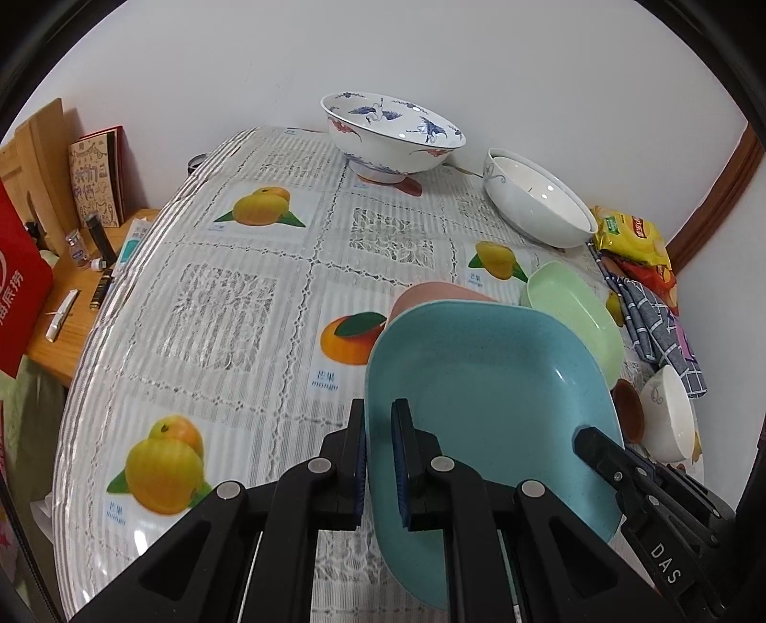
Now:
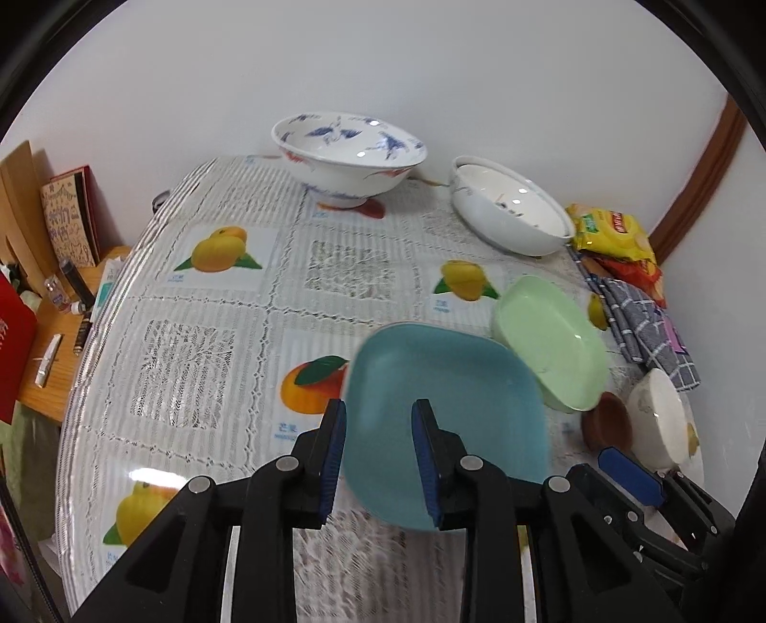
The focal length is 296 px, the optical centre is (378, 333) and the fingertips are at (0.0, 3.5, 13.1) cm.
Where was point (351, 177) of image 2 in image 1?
[397, 151]
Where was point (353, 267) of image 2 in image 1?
[393, 234]
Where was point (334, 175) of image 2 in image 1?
[381, 147]
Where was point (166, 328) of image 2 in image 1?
[204, 272]
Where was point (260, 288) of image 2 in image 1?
[304, 242]
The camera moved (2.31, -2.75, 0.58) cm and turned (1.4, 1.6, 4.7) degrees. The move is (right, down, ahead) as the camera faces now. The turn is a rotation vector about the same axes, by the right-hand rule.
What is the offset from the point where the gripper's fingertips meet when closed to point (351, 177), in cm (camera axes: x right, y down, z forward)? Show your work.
Same point in image 1: (397, 151)
Lens distortion: too large to triangulate
Depth by eye: about 25.7 cm
Right of the camera: about -2.6 cm
Down from the camera: about -15.1 cm
From the fingertips = (right, down, depth) - fingertips = (-2.6, -15.1, 25.7) - (0.0, 3.5, 13.1) = (-2.6, -18.6, 12.6) cm
Between the fingers? no
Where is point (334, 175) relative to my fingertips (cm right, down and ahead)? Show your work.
Same point in image 1: (381, 147)
Lens distortion: too large to triangulate
Depth by eye: about 25.4 cm
Right of the camera: about -4.2 cm
Down from the camera: about -15.3 cm
From the fingertips = (right, down, depth) - fingertips = (-4.2, -15.3, 25.4) - (0.0, 3.5, 13.1) = (-4.2, -18.8, 12.3) cm
Between the fingers? no
